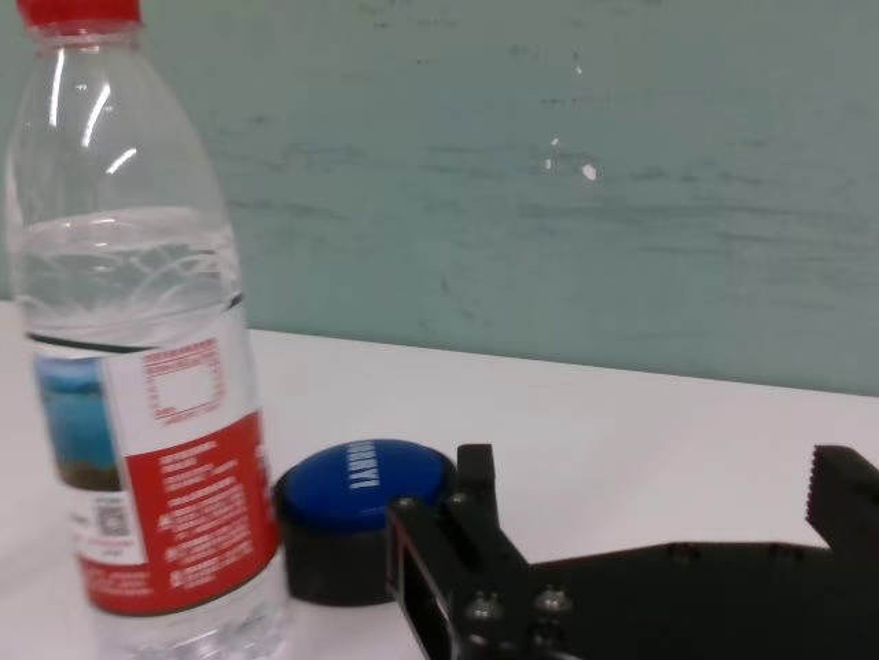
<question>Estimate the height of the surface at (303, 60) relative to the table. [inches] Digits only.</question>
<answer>7.8</answer>
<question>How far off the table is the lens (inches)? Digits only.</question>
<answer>7.6</answer>
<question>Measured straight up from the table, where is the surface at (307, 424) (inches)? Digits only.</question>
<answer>0.0</answer>
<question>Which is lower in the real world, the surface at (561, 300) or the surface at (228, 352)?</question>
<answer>surface at (561, 300)</answer>
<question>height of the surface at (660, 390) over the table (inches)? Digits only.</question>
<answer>0.0</answer>
